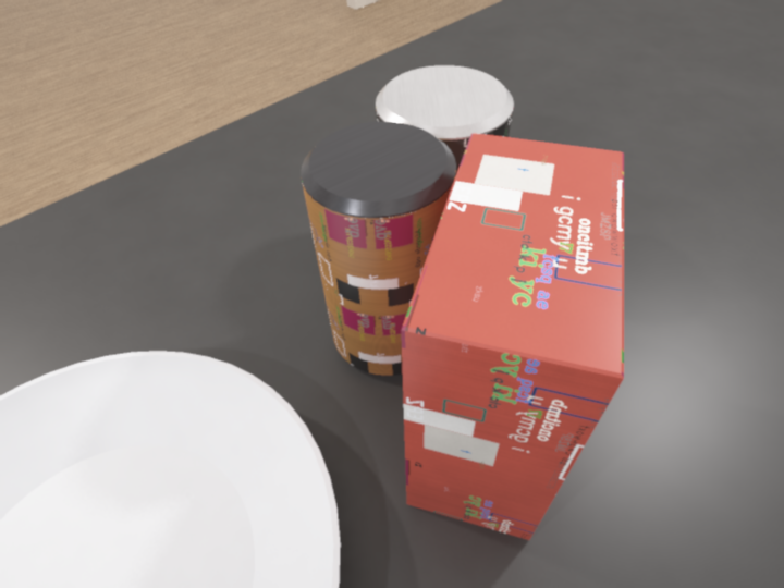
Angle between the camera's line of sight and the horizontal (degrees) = 49
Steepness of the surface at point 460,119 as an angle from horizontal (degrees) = 0
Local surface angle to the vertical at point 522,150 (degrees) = 90
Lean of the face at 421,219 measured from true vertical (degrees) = 0
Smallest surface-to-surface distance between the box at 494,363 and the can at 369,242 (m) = 0.004
